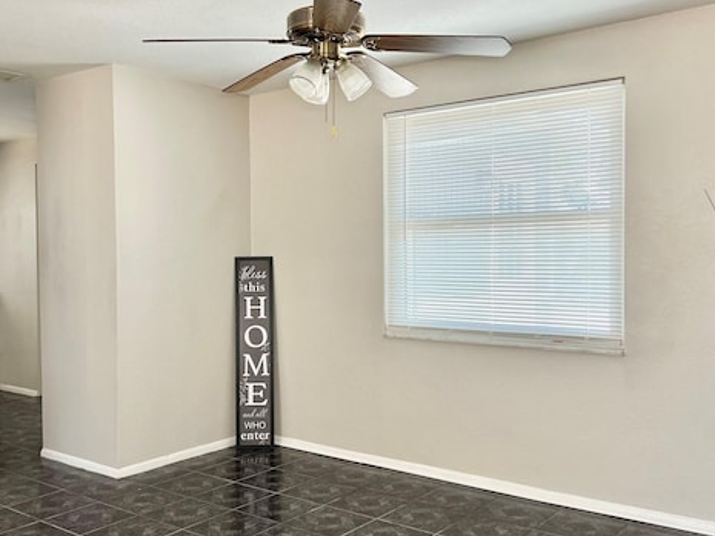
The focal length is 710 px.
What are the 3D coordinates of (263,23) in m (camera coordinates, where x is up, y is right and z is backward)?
(1.17, -0.45, -3.37)

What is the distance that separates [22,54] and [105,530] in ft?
8.34

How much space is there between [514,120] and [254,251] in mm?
2060

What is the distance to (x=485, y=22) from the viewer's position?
3443 mm

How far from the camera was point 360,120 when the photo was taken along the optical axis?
4.43 metres

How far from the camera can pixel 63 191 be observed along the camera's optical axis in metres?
4.37

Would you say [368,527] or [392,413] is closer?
[368,527]

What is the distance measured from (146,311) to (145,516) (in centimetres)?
128

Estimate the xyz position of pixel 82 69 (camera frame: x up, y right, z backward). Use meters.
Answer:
(1.18, -1.64, -4.18)

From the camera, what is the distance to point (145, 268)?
4.28 meters

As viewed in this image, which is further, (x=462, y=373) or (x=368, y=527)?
(x=462, y=373)

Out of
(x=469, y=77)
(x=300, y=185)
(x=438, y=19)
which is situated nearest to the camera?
(x=438, y=19)

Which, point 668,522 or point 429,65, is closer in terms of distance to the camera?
point 668,522

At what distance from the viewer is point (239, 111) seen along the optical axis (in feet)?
16.1

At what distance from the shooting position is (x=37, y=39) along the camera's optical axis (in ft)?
11.7

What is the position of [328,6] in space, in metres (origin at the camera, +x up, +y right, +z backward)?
(0.91, -0.10, -2.46)

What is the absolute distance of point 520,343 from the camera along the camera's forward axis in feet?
12.5

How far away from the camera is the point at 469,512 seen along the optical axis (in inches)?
142

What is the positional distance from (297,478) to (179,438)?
34.9 inches

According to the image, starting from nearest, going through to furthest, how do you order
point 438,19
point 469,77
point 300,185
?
1. point 438,19
2. point 469,77
3. point 300,185

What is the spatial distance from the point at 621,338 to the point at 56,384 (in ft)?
11.0

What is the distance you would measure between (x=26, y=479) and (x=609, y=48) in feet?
13.0

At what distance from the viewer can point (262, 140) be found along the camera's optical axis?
16.2 feet
